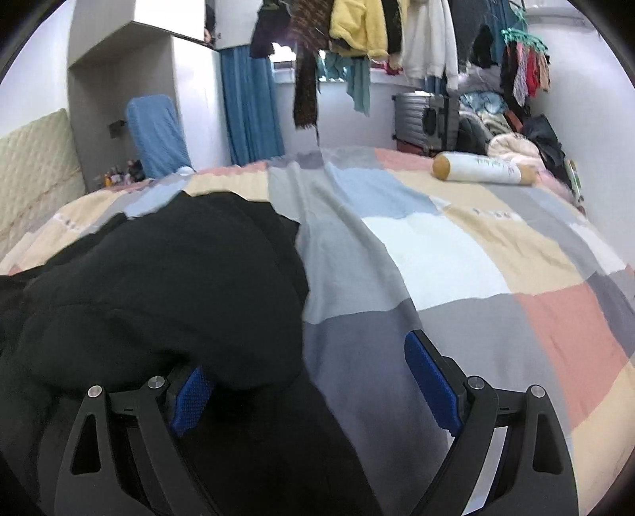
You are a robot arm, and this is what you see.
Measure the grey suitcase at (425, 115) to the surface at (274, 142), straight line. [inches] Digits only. 44.6
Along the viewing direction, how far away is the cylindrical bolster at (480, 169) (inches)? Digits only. 18.3
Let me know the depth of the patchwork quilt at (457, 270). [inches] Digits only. 9.6
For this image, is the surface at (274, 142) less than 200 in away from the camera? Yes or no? Yes
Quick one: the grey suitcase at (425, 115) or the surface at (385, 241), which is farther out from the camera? grey suitcase at (425, 115)
